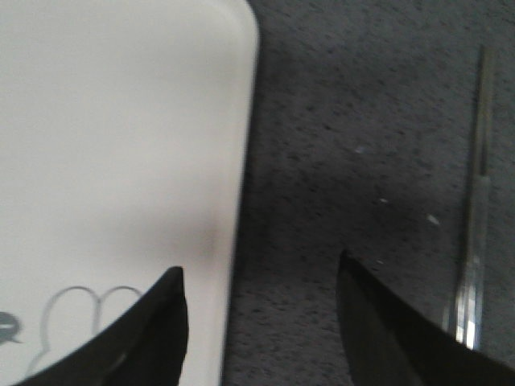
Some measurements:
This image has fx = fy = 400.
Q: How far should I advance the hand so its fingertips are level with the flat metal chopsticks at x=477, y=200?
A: roughly 108 mm
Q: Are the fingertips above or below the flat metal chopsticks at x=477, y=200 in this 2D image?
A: below
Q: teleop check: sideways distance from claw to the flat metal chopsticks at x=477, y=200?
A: right: 120 mm
